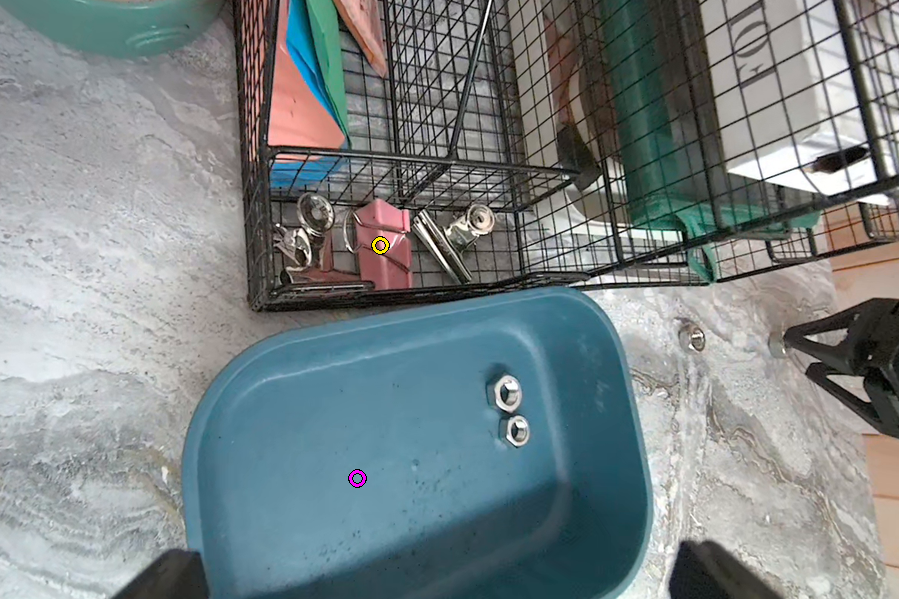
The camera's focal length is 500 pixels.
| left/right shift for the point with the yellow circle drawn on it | left by 0.033 metres |
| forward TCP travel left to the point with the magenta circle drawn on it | 0.136 metres |
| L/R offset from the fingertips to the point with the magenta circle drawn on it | left by 0.045 metres |
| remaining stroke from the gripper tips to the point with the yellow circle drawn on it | 0.195 metres |
